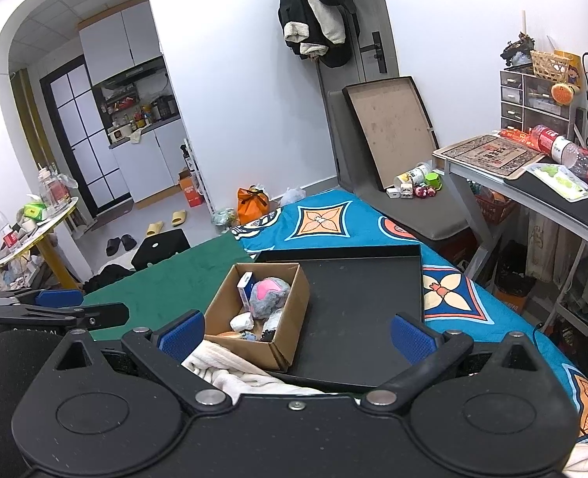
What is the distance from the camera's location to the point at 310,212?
2.964 feet

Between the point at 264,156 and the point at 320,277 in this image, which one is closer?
the point at 320,277

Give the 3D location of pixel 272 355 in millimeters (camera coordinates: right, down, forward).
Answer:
(-34, 178, 422)

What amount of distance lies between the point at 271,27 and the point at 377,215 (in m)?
1.36

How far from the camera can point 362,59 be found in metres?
1.21

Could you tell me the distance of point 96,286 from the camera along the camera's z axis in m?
1.26

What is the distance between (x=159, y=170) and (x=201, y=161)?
121.5 cm

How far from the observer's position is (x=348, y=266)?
2.132 ft

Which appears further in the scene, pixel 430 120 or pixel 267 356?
pixel 430 120

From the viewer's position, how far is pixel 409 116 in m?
1.01

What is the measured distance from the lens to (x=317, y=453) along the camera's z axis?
4.0 centimetres

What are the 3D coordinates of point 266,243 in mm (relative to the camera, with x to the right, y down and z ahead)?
(-78, 11, 823)

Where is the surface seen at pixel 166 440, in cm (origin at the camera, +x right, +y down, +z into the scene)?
(-2.3, 3.6, 4.0)

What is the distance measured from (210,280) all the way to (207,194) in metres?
1.17

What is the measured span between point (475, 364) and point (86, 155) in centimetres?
356.5

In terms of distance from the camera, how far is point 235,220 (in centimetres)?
172.4

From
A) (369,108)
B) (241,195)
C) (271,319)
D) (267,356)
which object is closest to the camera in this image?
(267,356)

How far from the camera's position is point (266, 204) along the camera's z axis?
1.69m

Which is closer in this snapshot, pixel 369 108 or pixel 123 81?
pixel 369 108

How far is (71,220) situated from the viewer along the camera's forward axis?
2.55 meters

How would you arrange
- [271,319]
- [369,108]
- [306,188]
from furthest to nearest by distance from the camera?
[306,188] > [369,108] > [271,319]

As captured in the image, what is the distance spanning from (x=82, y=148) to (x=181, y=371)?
11.555ft

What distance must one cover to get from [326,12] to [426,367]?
4.760 feet
